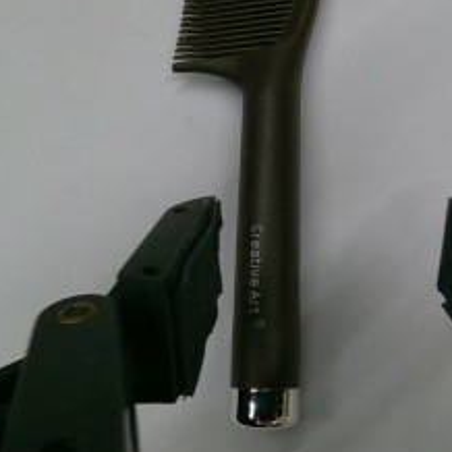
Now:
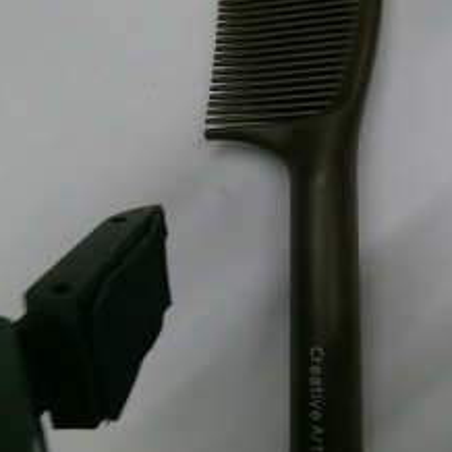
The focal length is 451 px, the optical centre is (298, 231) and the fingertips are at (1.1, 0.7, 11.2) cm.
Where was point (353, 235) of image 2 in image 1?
[296, 145]
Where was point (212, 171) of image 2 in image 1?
[179, 103]
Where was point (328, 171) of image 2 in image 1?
[275, 88]
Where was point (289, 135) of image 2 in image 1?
[244, 61]
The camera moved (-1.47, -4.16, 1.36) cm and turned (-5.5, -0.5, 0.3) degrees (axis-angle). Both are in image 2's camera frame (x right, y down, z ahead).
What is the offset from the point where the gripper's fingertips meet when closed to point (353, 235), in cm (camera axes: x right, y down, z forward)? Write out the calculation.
Same point in image 1: (296, 145)
Lens distortion: small
With the camera's turn undone = (296, 145) rotated by (5.5, 0.5, -0.3) degrees = (299, 99)
Parallax in y = 99 - 235 = -136 px
Pixels from centre = 99 - 231 = -132 px
Depth = (focal length * move down - pixels from centre * move ahead) / parallax = (451 * (-4.16) - (-132) * 1.36) / (-136) = (-1876.16 - (-179.52)) / (-136) = -1696.64 / (-136) = 12.5 cm
Right of the camera = (x - centre x) * depth / focal length = (353 - 298) * 12.5 / 451 = 1.5 cm
Down from the camera = (y - centre y) * depth / focal length = (235 - 231) * 12.5 / 451 = 0.1 cm
From the fingertips = (right, down, depth) - fingertips = (1.5, 0.1, 12.5) - (1.1, 0.7, 11.2) = (0.4, -0.6, 1.3) cm
Is that point where the fingertips would close? maybe
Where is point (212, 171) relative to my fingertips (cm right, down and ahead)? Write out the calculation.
Same point in image 1: (179, 103)
Lens distortion: small
With the camera's turn undone = (179, 103) rotated by (5.5, 0.5, -0.3) degrees = (179, 56)
Parallax in y = 56 - 171 = -115 px
Pixels from centre = 56 - 231 = -175 px
Depth = (focal length * move down - pixels from centre * move ahead) / parallax = (451 * (-4.16) - (-175) * 1.36) / (-115) = (-1876.16 - (-238)) / (-115) = -1638.16 / (-115) = 14.2 cm
Right of the camera = (x - centre x) * depth / focal length = (212 - 298) * 14.2 / 451 = -2.7 cm
Down from the camera = (y - centre y) * depth / focal length = (171 - 231) * 14.2 / 451 = -1.9 cm
From the fingertips = (right, down, depth) - fingertips = (-2.7, -1.9, 14.2) - (1.1, 0.7, 11.2) = (-3.8, -2.6, 3.0) cm
Is that point where the fingertips would close? no
